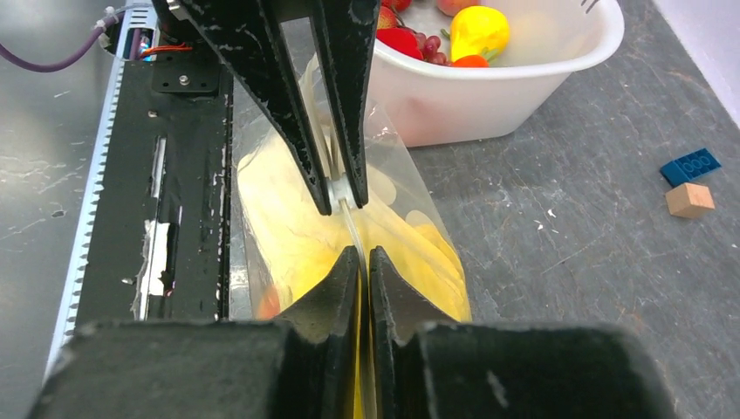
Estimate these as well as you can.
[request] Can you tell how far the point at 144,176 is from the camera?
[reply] 14.7in
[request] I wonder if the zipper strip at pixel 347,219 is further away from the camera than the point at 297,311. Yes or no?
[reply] yes
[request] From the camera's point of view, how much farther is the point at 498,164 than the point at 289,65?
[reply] 13.4in
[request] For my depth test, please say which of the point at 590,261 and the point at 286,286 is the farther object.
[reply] the point at 590,261
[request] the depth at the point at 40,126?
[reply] 15.0in
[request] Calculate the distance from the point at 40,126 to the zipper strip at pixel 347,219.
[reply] 16.0in
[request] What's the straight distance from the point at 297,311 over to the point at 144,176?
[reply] 14.2in
